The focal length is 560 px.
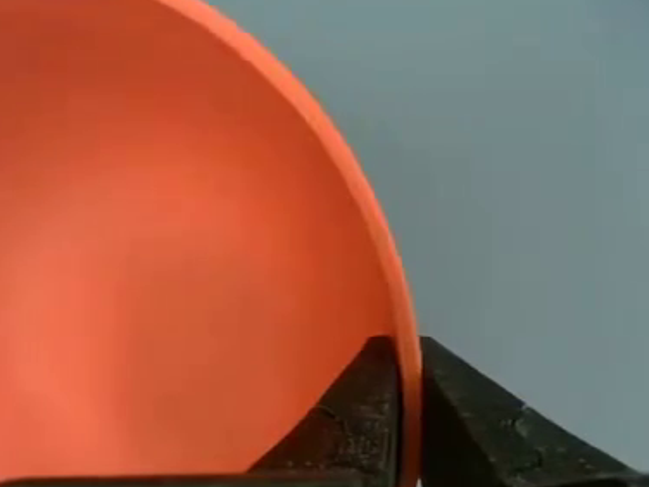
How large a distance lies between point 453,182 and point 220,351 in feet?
0.401

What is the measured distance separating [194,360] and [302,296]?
0.035 metres

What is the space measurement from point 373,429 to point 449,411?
13 millimetres

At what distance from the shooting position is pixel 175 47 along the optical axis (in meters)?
0.106

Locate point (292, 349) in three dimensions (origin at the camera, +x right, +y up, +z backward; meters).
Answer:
(-0.007, -0.025, -0.130)

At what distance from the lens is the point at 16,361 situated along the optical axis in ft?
0.471

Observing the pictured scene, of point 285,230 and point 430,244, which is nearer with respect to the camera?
point 285,230

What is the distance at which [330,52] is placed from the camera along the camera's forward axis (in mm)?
217

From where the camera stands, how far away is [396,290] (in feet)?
0.300

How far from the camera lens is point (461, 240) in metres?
0.218

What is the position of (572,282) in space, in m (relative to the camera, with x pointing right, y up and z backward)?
(0.101, -0.016, -0.222)

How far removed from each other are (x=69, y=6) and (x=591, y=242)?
0.200m

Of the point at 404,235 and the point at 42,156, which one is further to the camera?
the point at 404,235

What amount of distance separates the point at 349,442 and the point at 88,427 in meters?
0.105

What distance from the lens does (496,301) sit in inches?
8.58

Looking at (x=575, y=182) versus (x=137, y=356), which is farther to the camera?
(x=575, y=182)

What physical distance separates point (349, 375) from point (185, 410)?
0.232 feet

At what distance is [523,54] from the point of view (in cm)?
22.4

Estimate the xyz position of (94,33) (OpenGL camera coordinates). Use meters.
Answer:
(-0.044, 0.040, -0.109)

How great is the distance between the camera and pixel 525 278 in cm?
22.0

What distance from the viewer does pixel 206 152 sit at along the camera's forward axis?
12.6 centimetres
